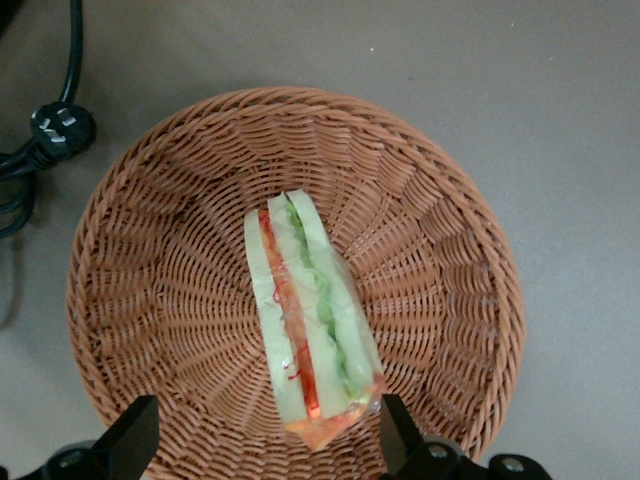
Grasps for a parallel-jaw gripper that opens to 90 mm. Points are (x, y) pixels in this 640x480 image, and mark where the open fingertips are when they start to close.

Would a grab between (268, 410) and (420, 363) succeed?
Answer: Yes

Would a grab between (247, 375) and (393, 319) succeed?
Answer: Yes

